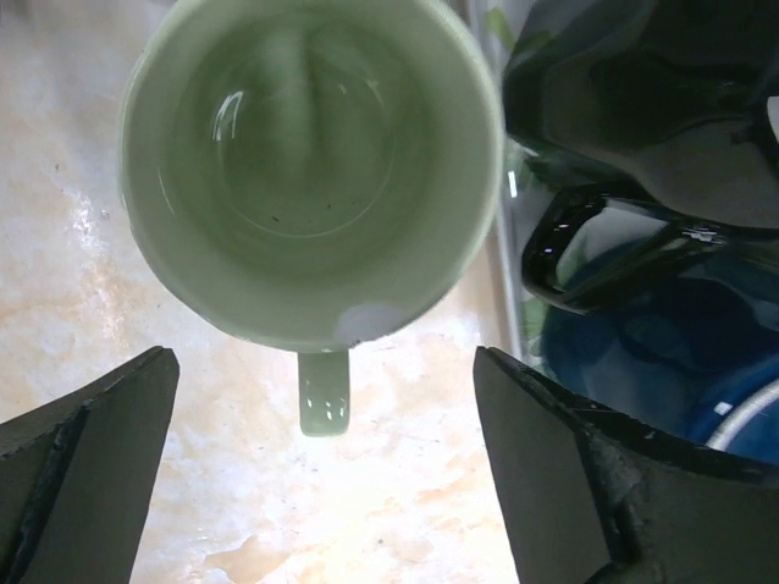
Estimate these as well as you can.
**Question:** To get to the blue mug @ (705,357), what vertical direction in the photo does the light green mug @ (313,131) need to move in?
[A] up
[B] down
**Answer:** B

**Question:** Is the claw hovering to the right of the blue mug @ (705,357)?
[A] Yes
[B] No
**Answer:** B

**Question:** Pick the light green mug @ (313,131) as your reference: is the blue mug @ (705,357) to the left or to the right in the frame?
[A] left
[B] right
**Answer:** B

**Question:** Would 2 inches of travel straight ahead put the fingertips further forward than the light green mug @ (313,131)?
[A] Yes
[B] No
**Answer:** B

